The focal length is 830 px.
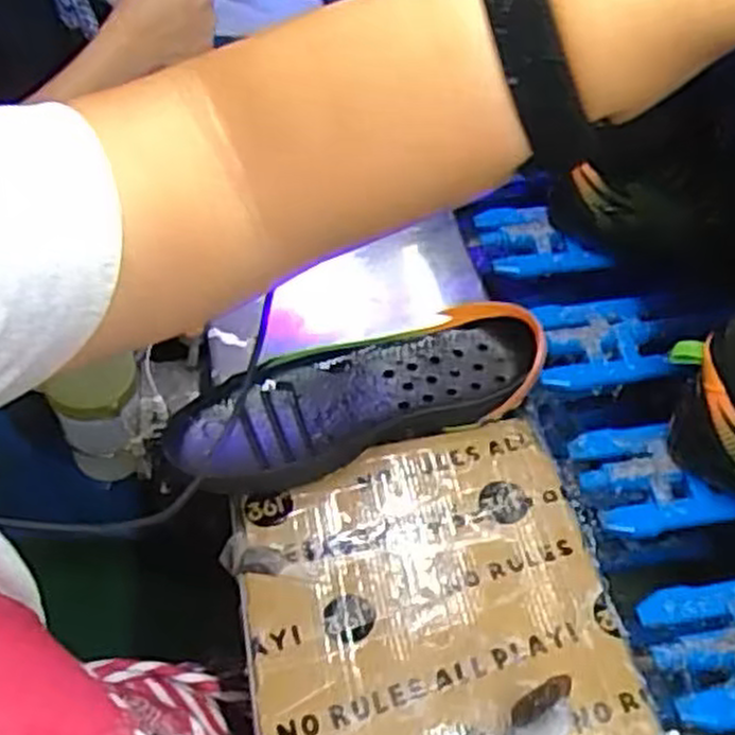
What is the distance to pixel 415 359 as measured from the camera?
63.6 centimetres

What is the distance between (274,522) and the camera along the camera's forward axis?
0.57m

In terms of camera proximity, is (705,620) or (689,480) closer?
(705,620)

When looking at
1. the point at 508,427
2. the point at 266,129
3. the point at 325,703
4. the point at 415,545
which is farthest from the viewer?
the point at 508,427

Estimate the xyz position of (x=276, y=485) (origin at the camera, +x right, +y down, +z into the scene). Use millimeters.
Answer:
(-62, 80, 560)

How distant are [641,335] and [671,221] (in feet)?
0.36

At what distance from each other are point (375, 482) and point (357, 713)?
0.16 metres

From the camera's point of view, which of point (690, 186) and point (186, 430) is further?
point (690, 186)

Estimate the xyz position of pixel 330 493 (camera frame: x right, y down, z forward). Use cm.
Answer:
(-2.6, 8.9, 58.0)

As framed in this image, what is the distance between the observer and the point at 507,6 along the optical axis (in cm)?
27.1

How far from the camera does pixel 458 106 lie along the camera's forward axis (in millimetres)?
278

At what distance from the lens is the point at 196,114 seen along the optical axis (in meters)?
0.28

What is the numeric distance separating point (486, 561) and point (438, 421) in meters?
0.11

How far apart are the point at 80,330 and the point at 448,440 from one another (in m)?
0.38

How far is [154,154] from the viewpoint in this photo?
10.52 inches

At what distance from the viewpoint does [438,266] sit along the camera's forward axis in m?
0.75

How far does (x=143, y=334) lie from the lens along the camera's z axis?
1.011 ft

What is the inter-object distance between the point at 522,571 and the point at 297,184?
34.6 centimetres

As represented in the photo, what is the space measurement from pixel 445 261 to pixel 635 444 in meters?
0.23

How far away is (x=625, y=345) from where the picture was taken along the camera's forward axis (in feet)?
2.36

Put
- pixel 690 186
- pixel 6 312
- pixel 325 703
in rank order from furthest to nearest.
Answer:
pixel 690 186 > pixel 325 703 > pixel 6 312

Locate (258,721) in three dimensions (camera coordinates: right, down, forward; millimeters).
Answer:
(-65, 211, 485)
